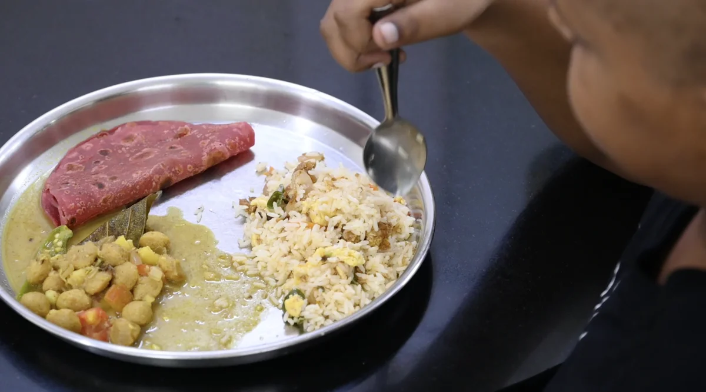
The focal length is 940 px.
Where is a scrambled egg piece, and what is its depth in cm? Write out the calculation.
Location: (342, 255)
Edges: (316, 249), (364, 260)
Size in pixels = sqrt((364 - 316)^2 + (260 - 249)^2) = 49 px
True size: about 3.1 cm
Distance from the camera = focal length * true size / size in pixels = 940 * 3.1 / 49 = 59.5 cm
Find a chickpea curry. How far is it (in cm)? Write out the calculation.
Location: (132, 282)
Edges: (3, 251), (261, 310)
Size in pixels = sqrt((261 - 3)^2 + (310 - 251)^2) = 265 px
True size: about 16.5 cm
Distance from the camera = focal length * true size / size in pixels = 940 * 16.5 / 265 = 58.5 cm
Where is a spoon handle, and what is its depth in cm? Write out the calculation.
Location: (388, 69)
Edges: (382, 7), (391, 119)
Size in pixels = sqrt((391 - 382)^2 + (119 - 7)^2) = 112 px
True size: about 6.8 cm
Distance from the camera = focal length * true size / size in pixels = 940 * 6.8 / 112 = 57.1 cm
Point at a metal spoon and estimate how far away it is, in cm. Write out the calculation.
Location: (394, 134)
Edges: (382, 7), (398, 195)
Size in pixels = sqrt((398 - 382)^2 + (195 - 7)^2) = 189 px
True size: about 12.2 cm
Distance from the camera = focal length * true size / size in pixels = 940 * 12.2 / 189 = 60.7 cm
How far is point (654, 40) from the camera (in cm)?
36.9
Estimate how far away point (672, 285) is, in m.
0.459
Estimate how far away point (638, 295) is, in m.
0.470
